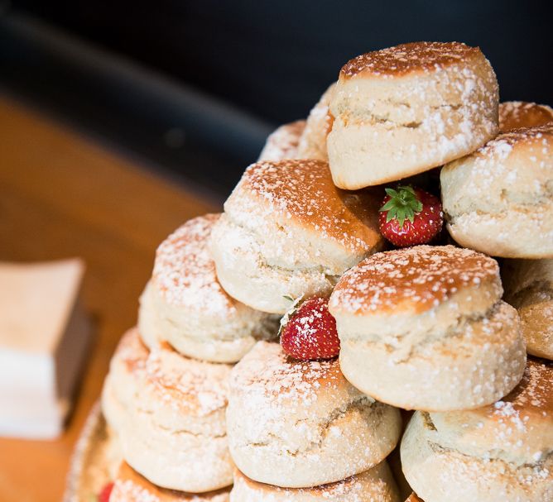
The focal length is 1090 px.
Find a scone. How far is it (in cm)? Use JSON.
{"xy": [428, 328], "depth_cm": 39.6}
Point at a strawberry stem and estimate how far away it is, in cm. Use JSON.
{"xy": [401, 204], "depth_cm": 43.9}
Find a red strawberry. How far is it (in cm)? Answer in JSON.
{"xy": [410, 216], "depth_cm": 43.7}
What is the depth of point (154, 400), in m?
0.477
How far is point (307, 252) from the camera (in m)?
0.446
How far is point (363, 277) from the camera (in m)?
0.417
